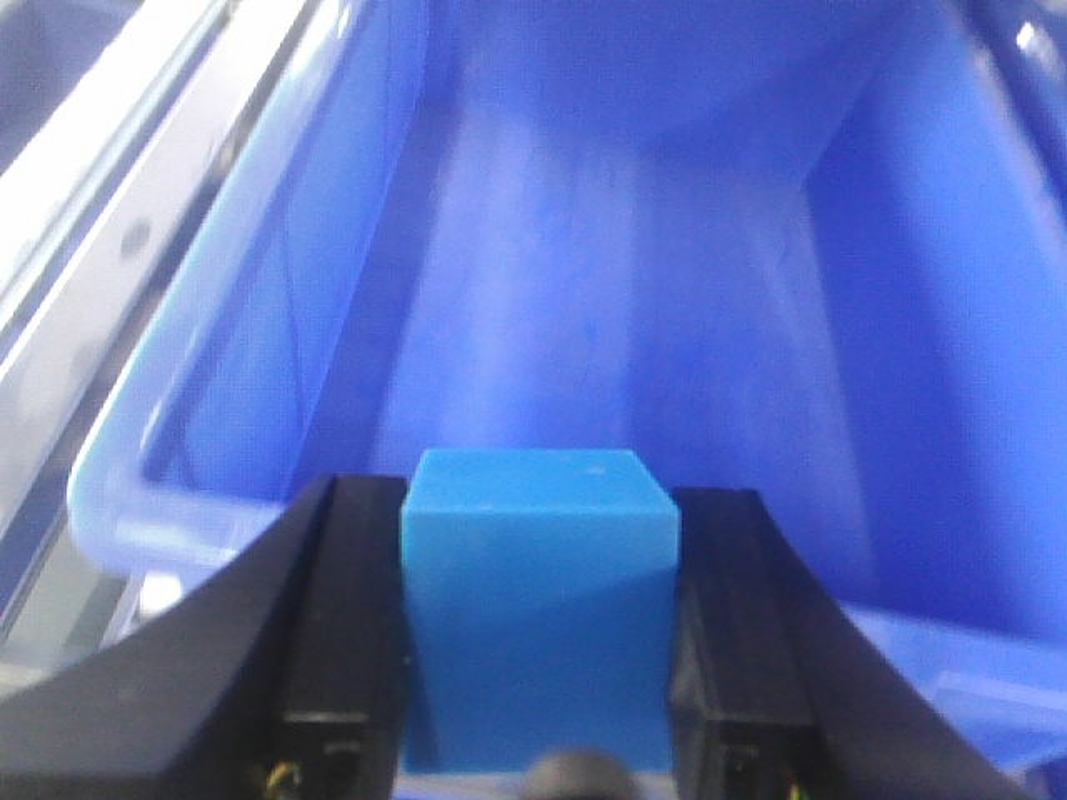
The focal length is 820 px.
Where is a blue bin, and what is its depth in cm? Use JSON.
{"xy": [739, 242], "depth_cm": 59.1}
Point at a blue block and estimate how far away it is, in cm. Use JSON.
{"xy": [542, 550], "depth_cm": 9.7}
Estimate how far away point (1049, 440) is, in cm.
33.9
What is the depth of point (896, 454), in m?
0.445
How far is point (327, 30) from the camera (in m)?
0.367
